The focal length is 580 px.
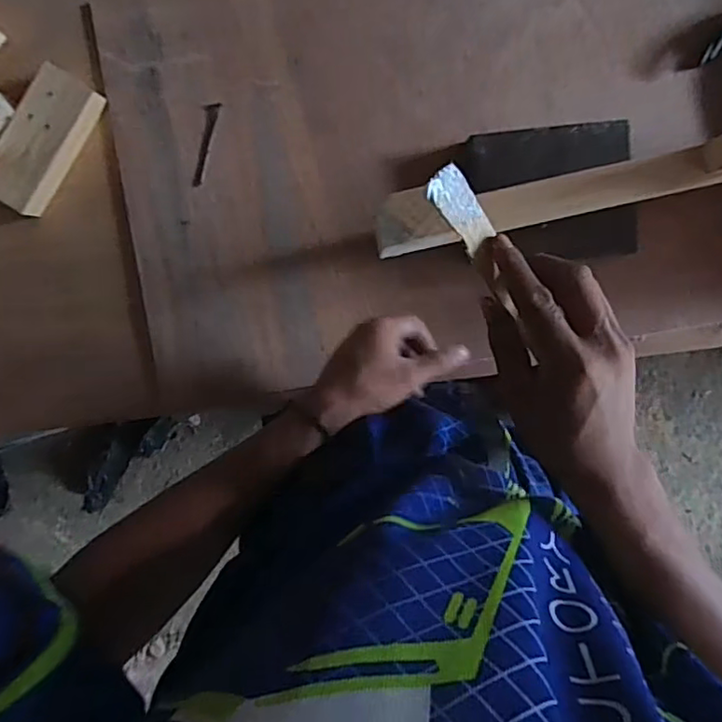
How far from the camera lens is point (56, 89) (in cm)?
57.6

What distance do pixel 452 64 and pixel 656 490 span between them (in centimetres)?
46.1

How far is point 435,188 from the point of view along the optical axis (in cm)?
32.5

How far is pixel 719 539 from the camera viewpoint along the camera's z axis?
4.977 ft

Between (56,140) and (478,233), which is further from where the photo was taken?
(56,140)

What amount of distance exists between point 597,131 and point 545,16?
0.447ft

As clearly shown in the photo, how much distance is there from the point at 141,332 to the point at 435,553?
0.47 m

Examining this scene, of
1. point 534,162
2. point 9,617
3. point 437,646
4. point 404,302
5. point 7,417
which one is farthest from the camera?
point 7,417

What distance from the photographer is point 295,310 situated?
635mm

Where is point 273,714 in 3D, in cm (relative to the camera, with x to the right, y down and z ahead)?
(-2.9, 11.9, 20.9)

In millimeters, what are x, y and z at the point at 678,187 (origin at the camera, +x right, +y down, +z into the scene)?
(294, -162, 523)

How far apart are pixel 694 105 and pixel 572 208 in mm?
192

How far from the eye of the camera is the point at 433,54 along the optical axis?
1.926 feet

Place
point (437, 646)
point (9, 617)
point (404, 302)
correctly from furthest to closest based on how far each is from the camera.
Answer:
point (404, 302), point (9, 617), point (437, 646)

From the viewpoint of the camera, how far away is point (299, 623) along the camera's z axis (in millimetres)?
264

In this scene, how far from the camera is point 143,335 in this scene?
643 millimetres

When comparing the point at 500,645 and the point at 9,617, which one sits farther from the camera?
the point at 9,617

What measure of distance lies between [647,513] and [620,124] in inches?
15.76

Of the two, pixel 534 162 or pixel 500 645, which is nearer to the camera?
pixel 500 645

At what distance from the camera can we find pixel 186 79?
23.60 inches

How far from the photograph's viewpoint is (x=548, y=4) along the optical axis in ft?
1.90

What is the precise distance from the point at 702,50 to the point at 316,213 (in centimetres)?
43.2

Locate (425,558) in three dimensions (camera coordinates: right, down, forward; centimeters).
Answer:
(3.1, 9.2, 28.5)
